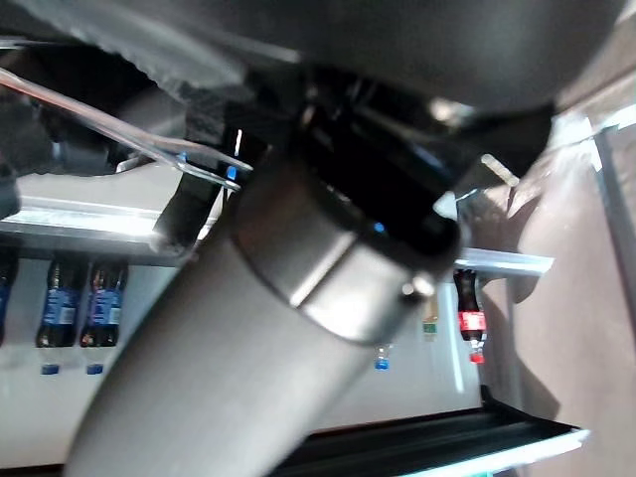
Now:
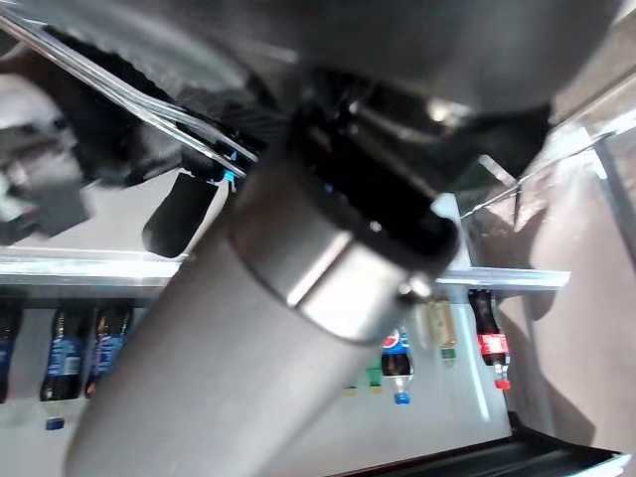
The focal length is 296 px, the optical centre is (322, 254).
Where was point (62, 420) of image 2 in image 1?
[57, 366]
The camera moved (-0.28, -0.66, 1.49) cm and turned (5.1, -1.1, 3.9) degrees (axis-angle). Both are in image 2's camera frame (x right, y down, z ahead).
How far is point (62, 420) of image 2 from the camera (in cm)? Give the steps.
Same point in image 1: (57, 366)
Lens distortion: small
Without the rotation = (57, 366) rotated by (-5.1, 1.1, -3.9) degrees = (66, 413)
Parallax in y = 413 - 420 = -7 px, too small to triangulate
Depth by eye: about 55.1 cm
